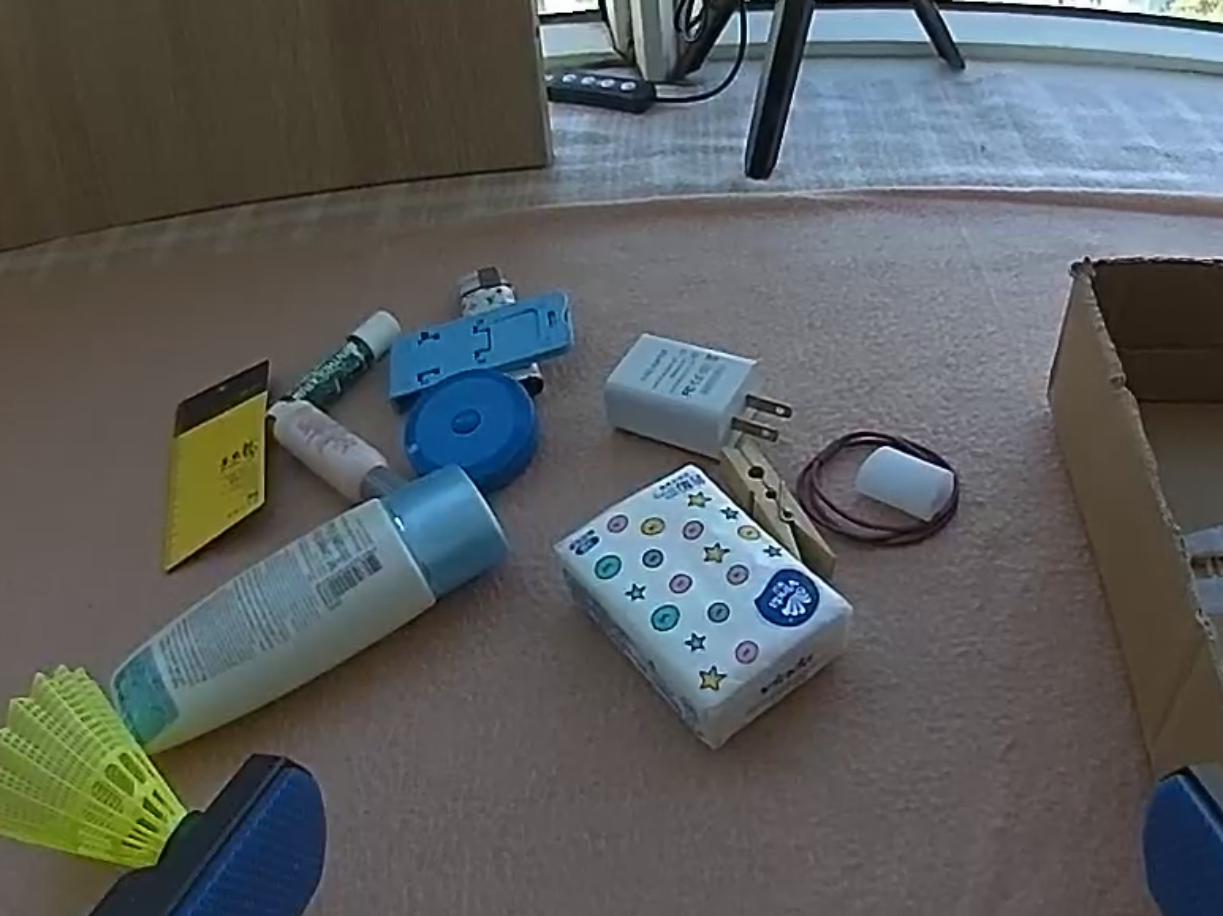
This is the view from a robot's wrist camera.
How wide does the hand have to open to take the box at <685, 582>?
It's about 5.5 centimeters across.
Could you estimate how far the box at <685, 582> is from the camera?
The camera is 28.0 centimeters from the box at <685, 582>.
